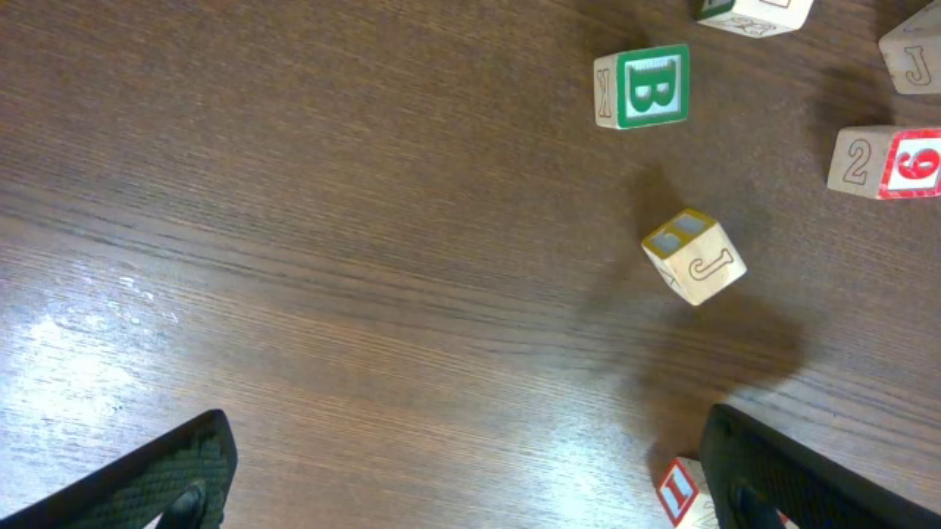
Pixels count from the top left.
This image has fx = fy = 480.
1. Along the line the hand is pointing, how far ahead of the fingertips does the pale block at (691, 250) lie?
a) 587 mm
b) 128 mm
c) 274 mm
b
2. Is the pale block at (691, 250) left or right of the gripper, and by how much?
a) right by 101 mm
b) left by 101 mm
a
